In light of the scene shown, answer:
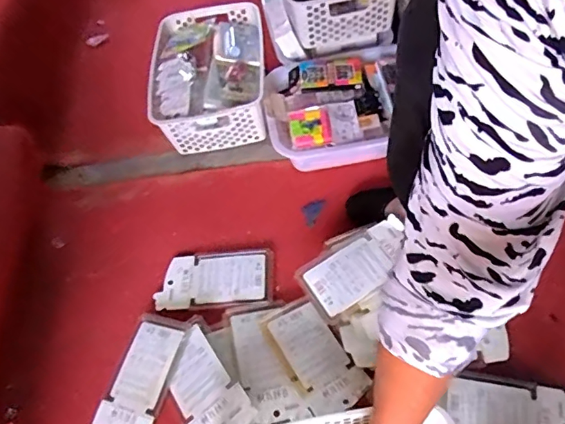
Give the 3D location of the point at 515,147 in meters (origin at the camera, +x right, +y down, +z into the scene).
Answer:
(0.118, -0.033, 0.236)

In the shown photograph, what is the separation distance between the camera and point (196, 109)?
0.813m

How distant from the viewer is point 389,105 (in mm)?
778

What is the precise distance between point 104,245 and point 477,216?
24.67 inches

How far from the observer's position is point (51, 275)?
0.717 meters

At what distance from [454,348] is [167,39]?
806 mm

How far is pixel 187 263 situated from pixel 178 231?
7.3cm

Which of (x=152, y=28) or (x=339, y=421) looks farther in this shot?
(x=152, y=28)

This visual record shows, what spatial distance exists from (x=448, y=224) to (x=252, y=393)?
1.314 ft

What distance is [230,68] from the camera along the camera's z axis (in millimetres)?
866

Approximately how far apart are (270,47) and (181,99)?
183 mm

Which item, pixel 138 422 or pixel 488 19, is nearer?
pixel 488 19

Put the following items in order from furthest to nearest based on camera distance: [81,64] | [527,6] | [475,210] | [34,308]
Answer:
[81,64] → [34,308] → [475,210] → [527,6]

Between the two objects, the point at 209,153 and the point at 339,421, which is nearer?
the point at 339,421

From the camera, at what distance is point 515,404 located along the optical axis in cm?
54.2

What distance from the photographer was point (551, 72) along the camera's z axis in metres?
0.207

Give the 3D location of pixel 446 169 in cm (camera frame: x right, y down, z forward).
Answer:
(9.4, -2.4, 27.0)

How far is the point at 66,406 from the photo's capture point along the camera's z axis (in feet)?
2.150

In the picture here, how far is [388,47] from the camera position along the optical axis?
837 mm

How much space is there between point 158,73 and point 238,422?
595 mm

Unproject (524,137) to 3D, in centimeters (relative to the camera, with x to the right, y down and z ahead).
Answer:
(12.0, -3.7, 23.1)

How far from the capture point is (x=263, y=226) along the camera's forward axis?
2.495 ft

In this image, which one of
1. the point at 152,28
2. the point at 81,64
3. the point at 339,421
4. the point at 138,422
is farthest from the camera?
the point at 152,28
